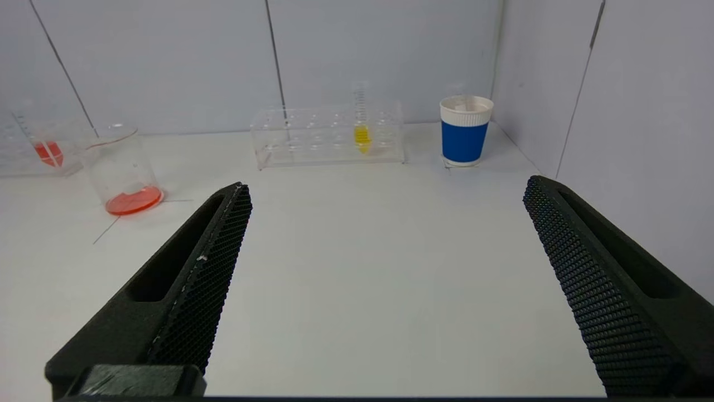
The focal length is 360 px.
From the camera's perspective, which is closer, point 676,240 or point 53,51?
point 676,240

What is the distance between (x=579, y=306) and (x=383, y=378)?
0.712ft

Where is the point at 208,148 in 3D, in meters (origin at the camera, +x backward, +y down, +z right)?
(-0.671, -0.106, -0.281)

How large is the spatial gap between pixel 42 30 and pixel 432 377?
0.832 m

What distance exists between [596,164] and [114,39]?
0.782 meters

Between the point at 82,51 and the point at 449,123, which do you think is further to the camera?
the point at 82,51

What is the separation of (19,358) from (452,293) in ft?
1.265

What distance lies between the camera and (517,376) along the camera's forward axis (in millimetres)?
275

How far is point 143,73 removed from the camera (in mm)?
676

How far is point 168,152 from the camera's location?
666 millimetres

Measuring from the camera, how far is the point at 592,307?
0.287ft

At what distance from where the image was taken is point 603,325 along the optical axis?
0.083 m

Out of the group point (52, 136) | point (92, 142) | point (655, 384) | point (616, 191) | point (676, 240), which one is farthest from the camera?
point (52, 136)

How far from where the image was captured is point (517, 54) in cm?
58.8

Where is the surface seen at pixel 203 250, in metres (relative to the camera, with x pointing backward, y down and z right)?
(-0.092, 0.011, -0.040)

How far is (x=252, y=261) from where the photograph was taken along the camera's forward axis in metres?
0.399

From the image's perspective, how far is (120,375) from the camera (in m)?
0.060

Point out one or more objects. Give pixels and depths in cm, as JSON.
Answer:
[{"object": "yellow tube", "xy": [361, 130], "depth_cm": 56.1}]
